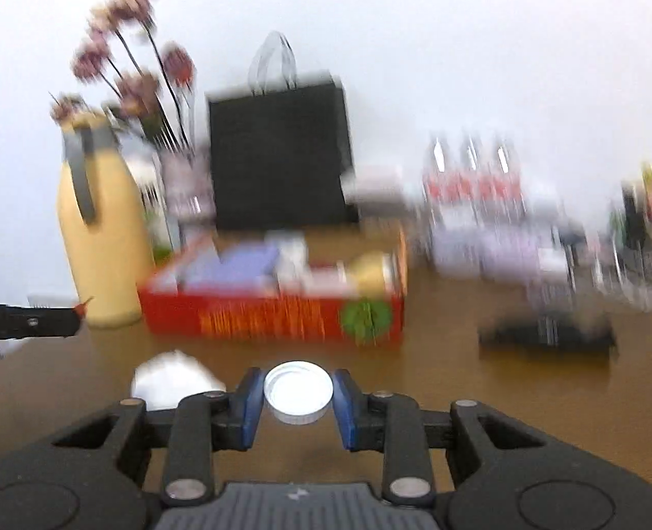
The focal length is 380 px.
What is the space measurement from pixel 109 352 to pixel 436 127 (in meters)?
0.65

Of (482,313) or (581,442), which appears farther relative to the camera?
(482,313)

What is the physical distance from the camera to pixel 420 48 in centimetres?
61.4

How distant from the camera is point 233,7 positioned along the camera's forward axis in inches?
25.59

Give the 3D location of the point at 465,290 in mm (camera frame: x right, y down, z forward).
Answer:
(203, 35, 530)

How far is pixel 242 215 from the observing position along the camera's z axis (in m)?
0.69

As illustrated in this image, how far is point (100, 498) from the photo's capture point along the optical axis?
0.04 m

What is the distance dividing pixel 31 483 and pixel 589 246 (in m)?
0.80

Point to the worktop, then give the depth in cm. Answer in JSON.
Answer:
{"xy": [511, 392], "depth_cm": 31.2}

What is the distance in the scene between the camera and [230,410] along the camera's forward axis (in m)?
0.10

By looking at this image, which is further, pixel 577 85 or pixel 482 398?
pixel 577 85

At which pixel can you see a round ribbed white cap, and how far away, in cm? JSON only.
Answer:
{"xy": [297, 393], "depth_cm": 13.6}

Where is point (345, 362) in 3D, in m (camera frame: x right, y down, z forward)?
(0.021, 0.100, 0.387)

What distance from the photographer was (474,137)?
25.53 inches

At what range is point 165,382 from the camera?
35.0cm

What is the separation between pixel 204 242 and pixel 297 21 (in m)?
0.47

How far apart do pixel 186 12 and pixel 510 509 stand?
3.026 ft

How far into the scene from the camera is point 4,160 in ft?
3.06

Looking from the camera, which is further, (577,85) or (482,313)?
(577,85)
